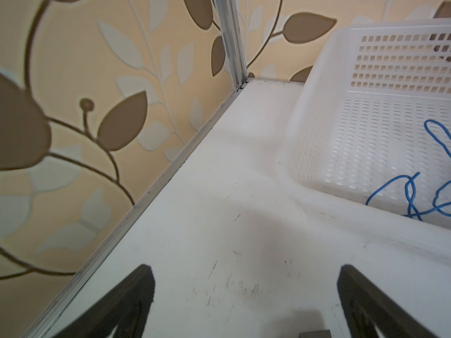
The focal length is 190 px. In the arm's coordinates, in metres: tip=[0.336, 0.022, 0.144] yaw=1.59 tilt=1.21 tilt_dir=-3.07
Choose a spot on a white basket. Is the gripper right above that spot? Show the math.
White basket: pixel (394, 75)
Where the gripper would land: (261, 315)
Error right in the image ≈ 0.263 m
Error up in the image ≈ 0.314 m
Image right, in the arm's axes = (cos(yaw), sin(yaw)) = (cos(1.59), sin(1.59)) = (-0.019, 1.000)
Image up, in the arm's axes = (-sin(yaw), cos(yaw)) = (-1.000, -0.019)
Move = error right × image right + error up × image up = 0.263 × (-0.019, 1.000) + 0.314 × (-1.000, -0.019) = (-0.319, 0.257) m
Goal = tip + move = (0.336, 0.022) + (-0.319, 0.257) = (0.017, 0.279) m
Length of the move = √((-0.319)² + 0.257²) = 0.410 m
Lined up (within 0.02 m)? 0.410 ≥ 0.02, so no
